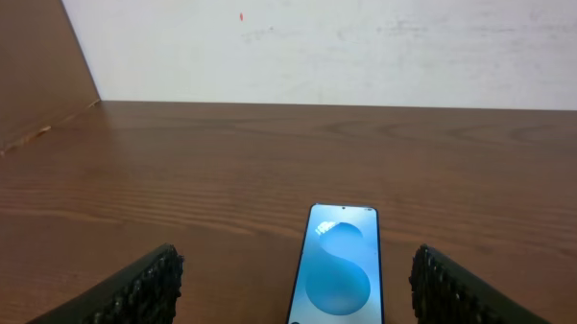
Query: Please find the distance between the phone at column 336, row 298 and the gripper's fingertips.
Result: 18.5 centimetres
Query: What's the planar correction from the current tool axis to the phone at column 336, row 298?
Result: 3.1 centimetres to the right and 14.8 centimetres down
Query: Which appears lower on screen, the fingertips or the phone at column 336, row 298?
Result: the phone at column 336, row 298
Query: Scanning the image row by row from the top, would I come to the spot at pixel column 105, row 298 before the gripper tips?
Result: no
